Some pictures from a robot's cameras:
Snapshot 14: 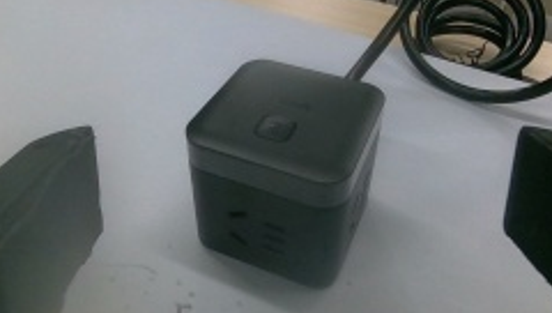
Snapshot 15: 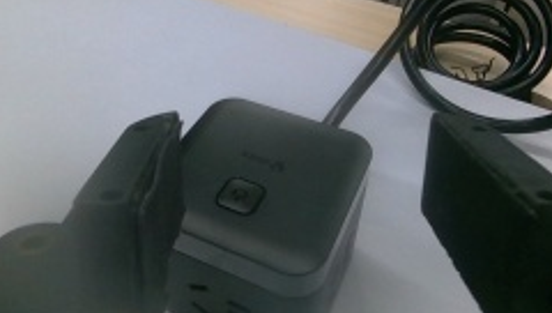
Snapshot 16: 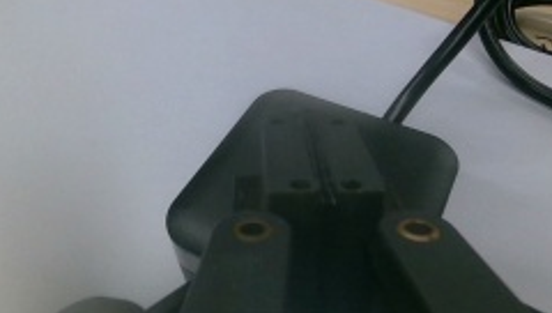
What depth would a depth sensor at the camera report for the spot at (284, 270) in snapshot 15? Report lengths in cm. I'd estimate 13 centimetres.
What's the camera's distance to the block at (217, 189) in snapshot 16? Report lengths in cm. Looks like 12 centimetres.
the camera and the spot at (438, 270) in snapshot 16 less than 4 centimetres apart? no
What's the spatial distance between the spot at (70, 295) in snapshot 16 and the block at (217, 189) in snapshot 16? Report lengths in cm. Estimated: 9 centimetres.
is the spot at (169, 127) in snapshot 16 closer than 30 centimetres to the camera yes
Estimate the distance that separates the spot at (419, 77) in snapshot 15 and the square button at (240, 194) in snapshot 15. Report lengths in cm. Straight line: 16 centimetres.
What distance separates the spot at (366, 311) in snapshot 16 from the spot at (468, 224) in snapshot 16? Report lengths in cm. That's roughly 11 centimetres.
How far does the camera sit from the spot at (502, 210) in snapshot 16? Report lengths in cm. It's about 19 centimetres away.
